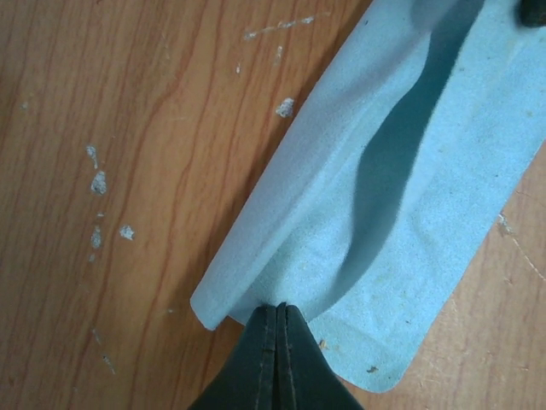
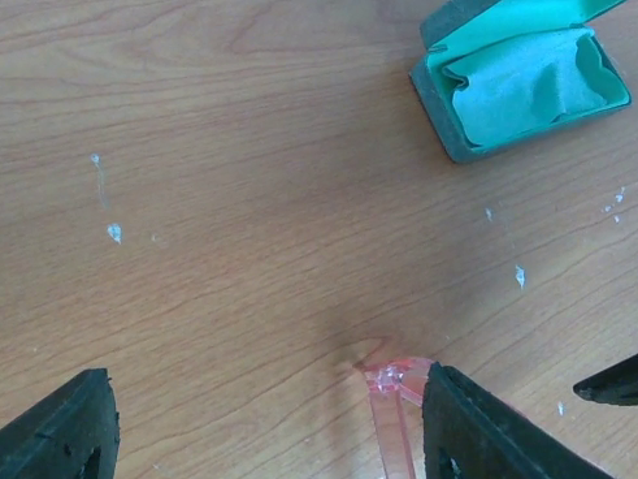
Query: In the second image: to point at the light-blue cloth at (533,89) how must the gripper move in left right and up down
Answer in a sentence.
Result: To face the light-blue cloth at (533,89) head-on, the hand should translate 0.176 m to the right and 0.007 m up.
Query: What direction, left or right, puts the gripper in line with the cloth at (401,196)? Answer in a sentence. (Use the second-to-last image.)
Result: Compared with the jaws, the cloth at (401,196) is off to the right.
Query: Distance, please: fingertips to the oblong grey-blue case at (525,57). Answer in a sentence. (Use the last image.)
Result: The oblong grey-blue case at (525,57) is located 0.311 m from the end effector's fingertips.
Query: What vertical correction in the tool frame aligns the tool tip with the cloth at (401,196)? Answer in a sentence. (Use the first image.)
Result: On the wrist cam picture, the cloth at (401,196) is away from where the fingers aim, vertically, by 0.035 m up.
